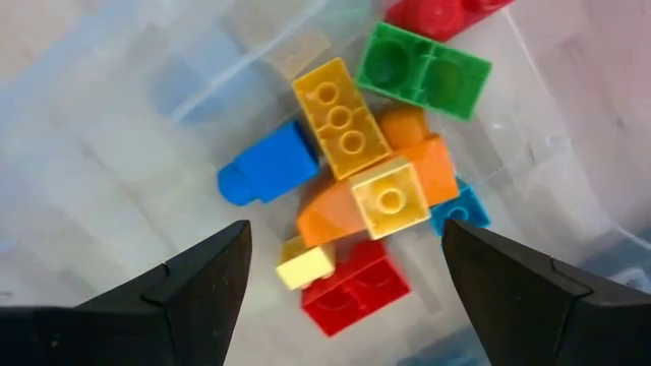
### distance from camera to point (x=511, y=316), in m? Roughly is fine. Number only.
0.08

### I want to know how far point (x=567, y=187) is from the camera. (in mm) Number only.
226

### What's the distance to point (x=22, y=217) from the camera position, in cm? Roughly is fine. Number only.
23

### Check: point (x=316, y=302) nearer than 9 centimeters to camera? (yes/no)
no

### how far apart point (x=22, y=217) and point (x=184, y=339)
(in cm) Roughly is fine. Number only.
25

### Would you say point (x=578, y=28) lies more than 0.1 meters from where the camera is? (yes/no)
yes

